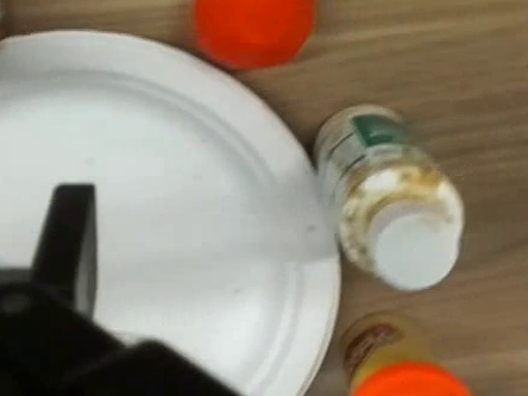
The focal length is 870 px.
width of the white bottle at (388, 189) in scene: 0.040 meters
the white plate at (87, 106) observed depth: 0.361 meters
the white bottle at (388, 189) depth from viewpoint: 0.291 meters
